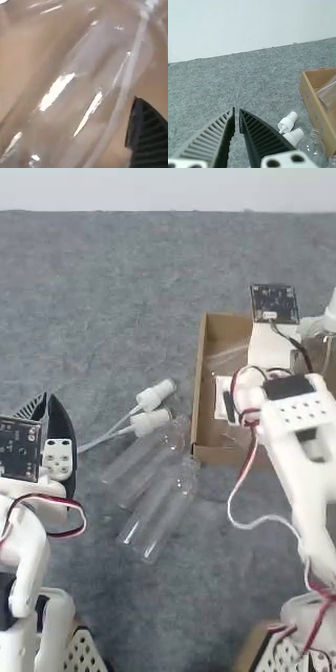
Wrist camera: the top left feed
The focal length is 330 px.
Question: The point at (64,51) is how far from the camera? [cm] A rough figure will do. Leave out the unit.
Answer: 18

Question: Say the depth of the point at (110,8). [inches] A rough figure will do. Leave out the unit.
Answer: 7

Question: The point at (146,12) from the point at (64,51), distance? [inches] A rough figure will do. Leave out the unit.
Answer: 2

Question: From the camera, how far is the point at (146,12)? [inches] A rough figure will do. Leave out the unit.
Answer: 7

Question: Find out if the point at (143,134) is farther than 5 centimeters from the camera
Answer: yes

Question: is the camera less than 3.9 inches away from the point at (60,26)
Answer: no

